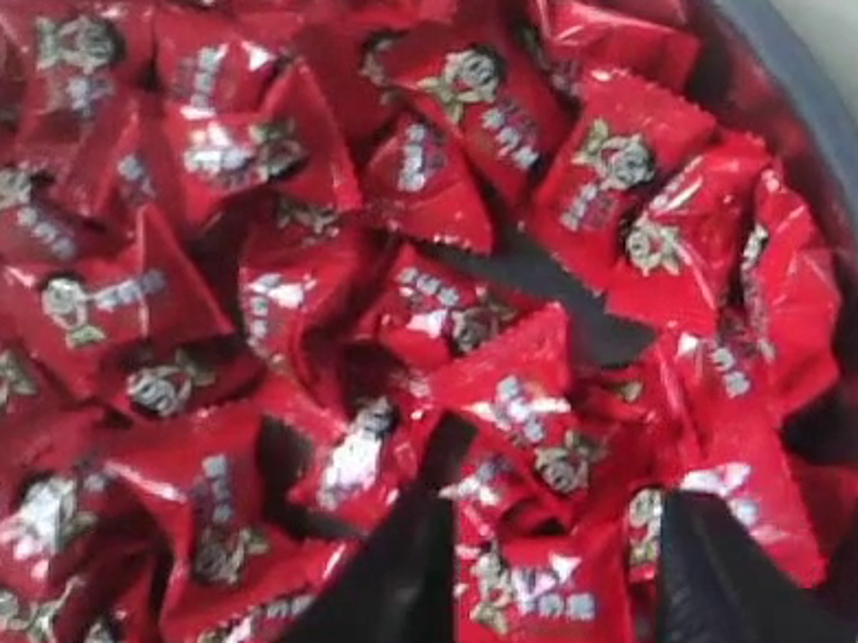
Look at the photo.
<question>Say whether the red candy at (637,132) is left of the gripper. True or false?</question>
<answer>false</answer>
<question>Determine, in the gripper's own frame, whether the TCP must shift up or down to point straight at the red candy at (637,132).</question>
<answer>up</answer>
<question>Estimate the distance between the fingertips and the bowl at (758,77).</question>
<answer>10.7 cm</answer>
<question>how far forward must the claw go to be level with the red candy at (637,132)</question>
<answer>10.2 cm</answer>
